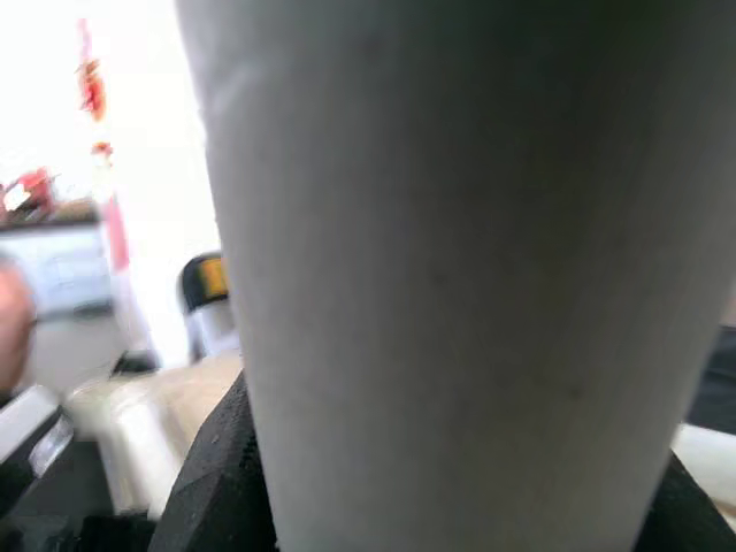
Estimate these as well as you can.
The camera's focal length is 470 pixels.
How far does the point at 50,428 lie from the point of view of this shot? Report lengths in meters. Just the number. 0.17
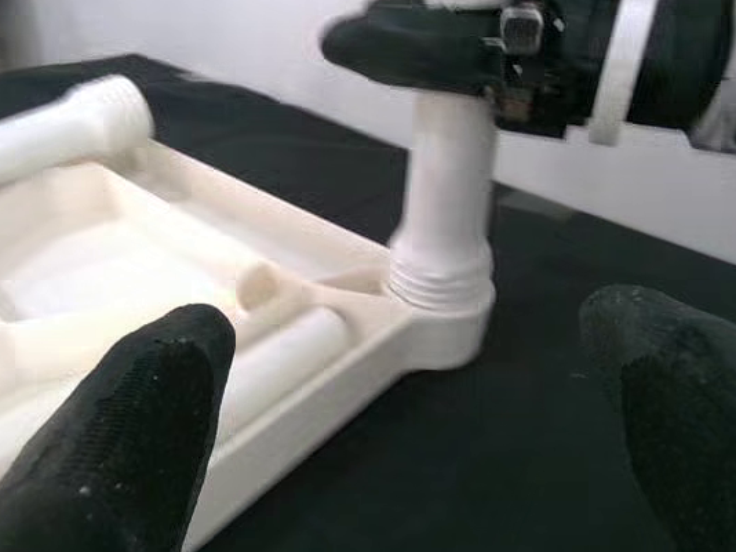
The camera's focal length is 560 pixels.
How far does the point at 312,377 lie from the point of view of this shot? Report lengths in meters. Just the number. 0.25
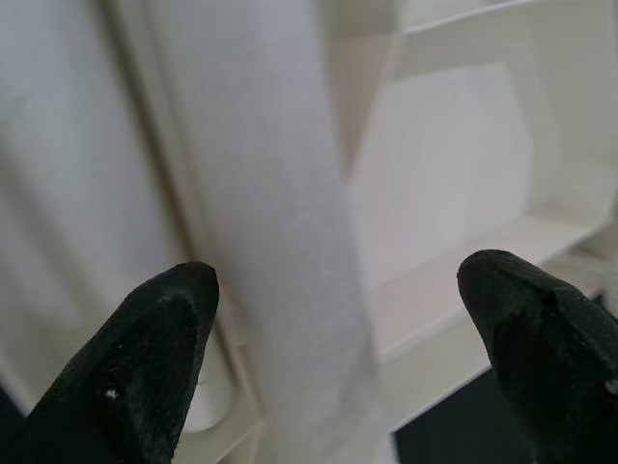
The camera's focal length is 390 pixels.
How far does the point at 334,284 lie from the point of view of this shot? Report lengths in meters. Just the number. 0.09
